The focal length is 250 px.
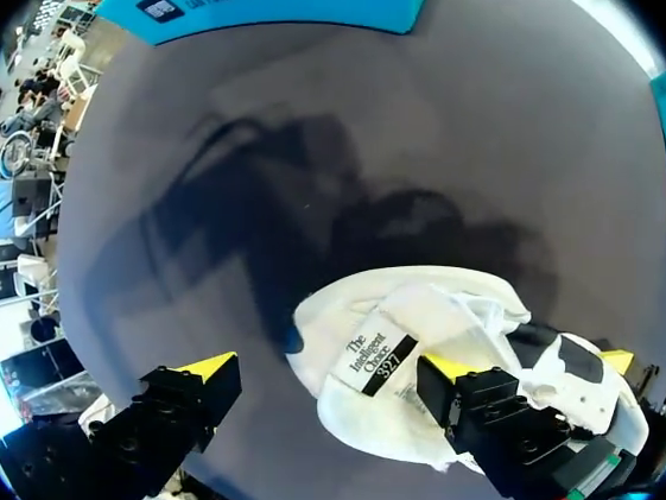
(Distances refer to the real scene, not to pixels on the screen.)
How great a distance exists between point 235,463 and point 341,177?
1.130ft

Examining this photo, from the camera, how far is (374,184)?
0.16 metres

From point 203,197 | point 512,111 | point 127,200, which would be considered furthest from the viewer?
point 127,200

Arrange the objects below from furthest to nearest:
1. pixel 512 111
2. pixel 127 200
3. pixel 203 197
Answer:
pixel 127 200
pixel 203 197
pixel 512 111

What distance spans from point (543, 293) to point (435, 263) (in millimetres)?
97

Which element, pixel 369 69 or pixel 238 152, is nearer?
pixel 369 69

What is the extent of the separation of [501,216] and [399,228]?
0.247ft

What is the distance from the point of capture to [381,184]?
0.16 m

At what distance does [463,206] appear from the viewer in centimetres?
15.1

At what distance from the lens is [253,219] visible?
0.18 meters

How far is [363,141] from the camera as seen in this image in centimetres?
16.1

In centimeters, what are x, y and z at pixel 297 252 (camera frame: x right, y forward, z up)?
(-2.5, 17.6, -0.2)

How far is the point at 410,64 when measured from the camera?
0.15 meters

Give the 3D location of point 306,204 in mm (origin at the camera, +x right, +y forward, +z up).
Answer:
(-18, 173, 31)

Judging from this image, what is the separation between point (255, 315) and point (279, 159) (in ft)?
0.40

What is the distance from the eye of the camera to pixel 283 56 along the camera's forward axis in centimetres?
16.8

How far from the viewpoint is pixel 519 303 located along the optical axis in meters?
0.14

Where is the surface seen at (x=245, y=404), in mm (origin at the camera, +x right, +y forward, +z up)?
(-85, 198, -147)

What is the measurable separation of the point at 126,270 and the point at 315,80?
0.931ft

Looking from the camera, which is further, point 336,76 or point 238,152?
point 238,152

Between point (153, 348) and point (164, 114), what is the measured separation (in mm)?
265

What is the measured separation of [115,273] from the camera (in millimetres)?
230

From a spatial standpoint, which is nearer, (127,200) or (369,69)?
(369,69)
